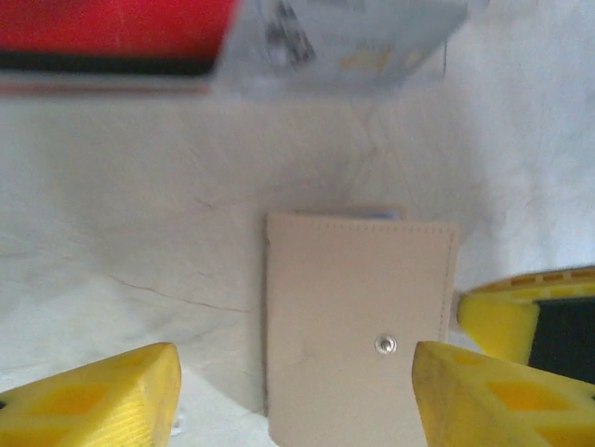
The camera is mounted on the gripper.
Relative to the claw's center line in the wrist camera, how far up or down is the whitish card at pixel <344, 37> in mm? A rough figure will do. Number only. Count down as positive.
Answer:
-76
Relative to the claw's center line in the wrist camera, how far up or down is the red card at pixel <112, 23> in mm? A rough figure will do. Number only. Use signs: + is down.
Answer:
-78
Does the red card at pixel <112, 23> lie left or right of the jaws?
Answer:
left
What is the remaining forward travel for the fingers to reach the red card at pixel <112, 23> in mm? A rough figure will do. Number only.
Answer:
47
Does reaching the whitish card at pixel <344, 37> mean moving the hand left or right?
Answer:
right
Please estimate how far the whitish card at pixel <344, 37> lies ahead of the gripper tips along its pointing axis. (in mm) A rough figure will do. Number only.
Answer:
87
